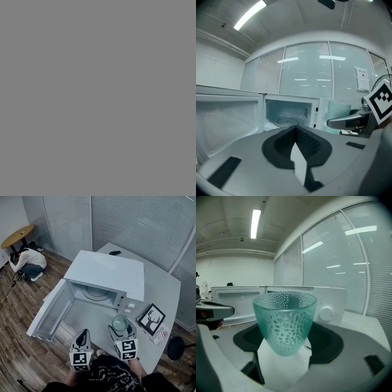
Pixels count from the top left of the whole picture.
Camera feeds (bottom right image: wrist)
Is point (318, 268) more in the foreground than point (291, 273)? Reply YES or NO.
YES.
Need to know the nearer one: point (303, 275) or point (259, 336).
Point (259, 336).
Give me the range from the camera to point (237, 273). A rough figure will do.
Around 194 centimetres.
Measure how far point (318, 268) and point (320, 266) are from each other. A rough figure will do.
Around 4 centimetres.
